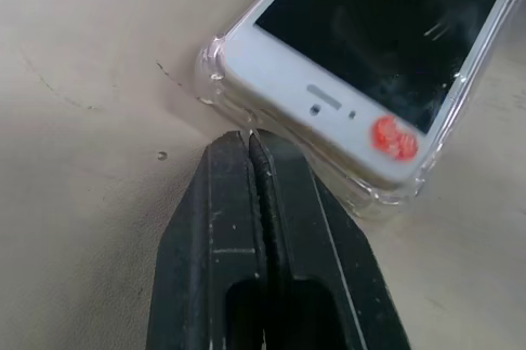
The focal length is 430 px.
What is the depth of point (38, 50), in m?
0.108
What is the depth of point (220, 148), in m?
0.094
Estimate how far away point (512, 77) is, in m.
0.123
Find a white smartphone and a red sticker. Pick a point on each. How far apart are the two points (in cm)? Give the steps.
White smartphone: pixel (386, 62), depth ≈ 10.9 cm
Red sticker: pixel (392, 139), depth ≈ 10.1 cm
Offset in the image plane ≈ 2.0 cm
Depth offset = 10.9 - 10.1 = 0.8 cm
Total distance = sqrt(offset in the image plane^2 + depth offset^2) = sqrt(2.0^2 + 0.8^2) = 2.2 cm
